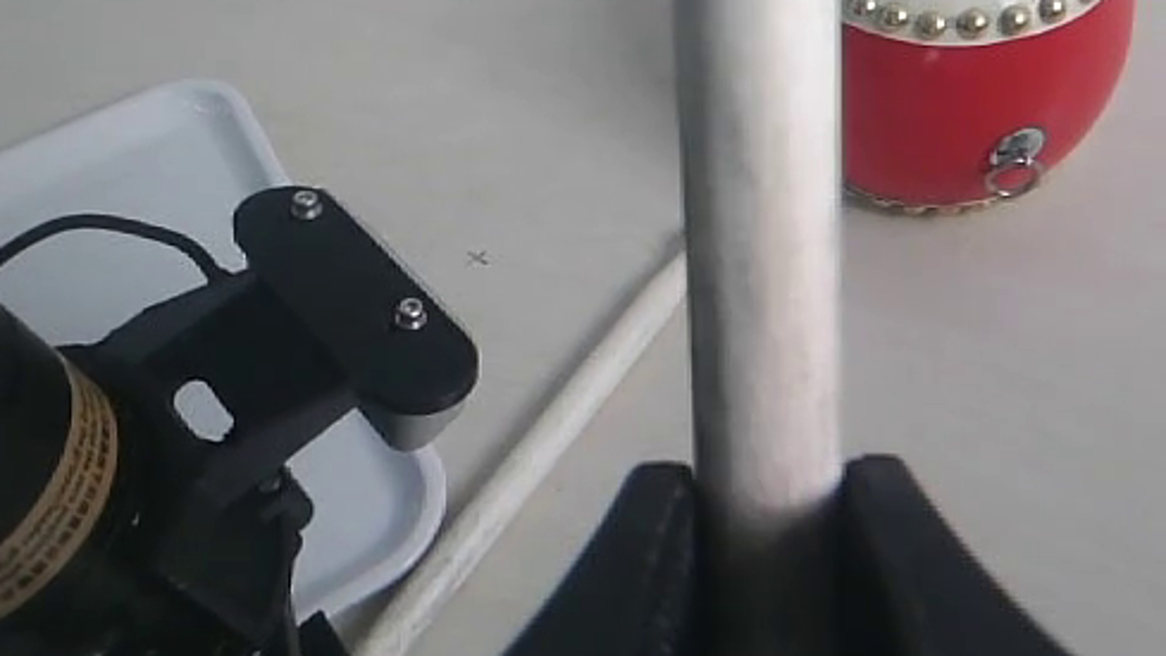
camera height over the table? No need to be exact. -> 36 cm
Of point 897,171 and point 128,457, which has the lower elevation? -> point 897,171
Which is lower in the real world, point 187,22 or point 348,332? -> point 187,22
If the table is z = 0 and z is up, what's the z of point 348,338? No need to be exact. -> 13 cm
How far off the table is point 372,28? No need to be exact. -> 0 cm
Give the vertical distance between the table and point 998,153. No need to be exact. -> 5 cm
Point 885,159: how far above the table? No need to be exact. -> 4 cm
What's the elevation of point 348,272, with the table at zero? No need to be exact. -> 13 cm
